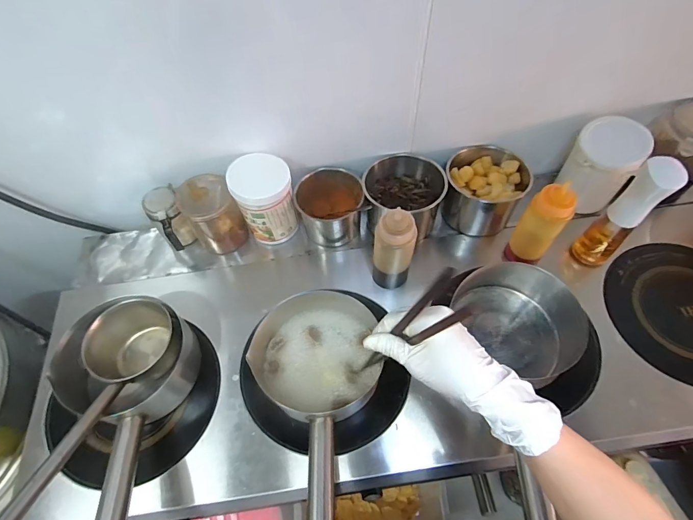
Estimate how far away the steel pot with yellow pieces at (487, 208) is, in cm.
78.6
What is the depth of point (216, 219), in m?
0.72
